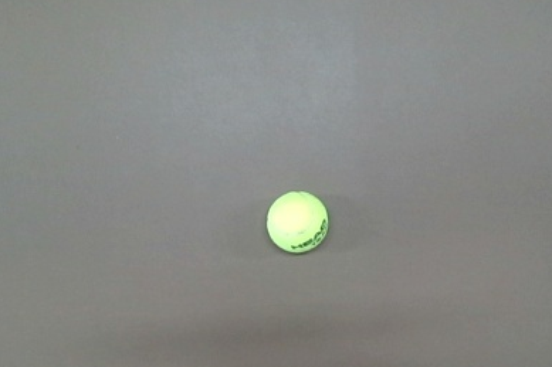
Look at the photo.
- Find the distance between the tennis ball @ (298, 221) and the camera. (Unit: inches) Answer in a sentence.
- From the viewpoint of this photo, the tennis ball @ (298, 221) is 22.9 in away.
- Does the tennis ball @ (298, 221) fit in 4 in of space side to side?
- Yes.
